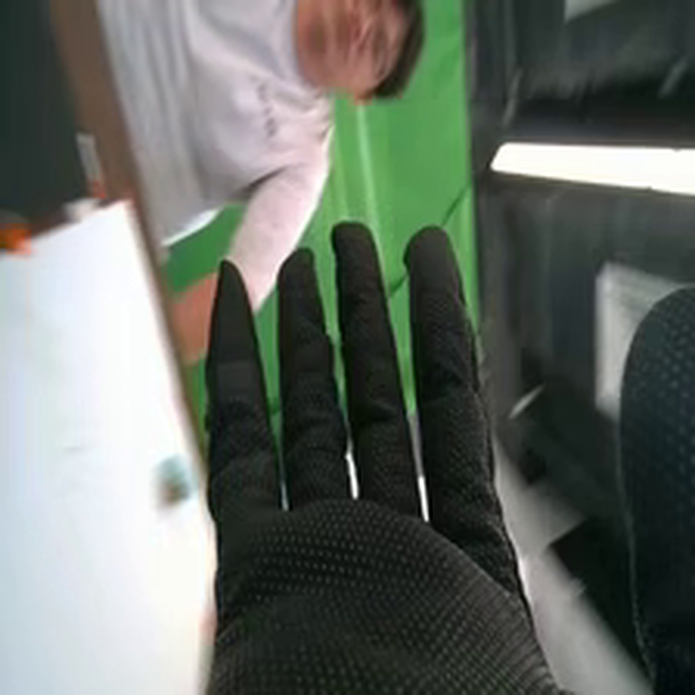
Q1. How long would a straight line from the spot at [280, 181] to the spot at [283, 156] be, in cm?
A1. 3.2 centimetres

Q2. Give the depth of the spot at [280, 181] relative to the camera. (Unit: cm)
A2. 78.2 centimetres

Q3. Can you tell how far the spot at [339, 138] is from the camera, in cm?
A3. 134.5 centimetres

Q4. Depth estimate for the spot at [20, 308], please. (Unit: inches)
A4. 8.6 inches

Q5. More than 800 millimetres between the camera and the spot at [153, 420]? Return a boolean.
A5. False

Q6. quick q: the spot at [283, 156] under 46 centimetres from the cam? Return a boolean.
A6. False

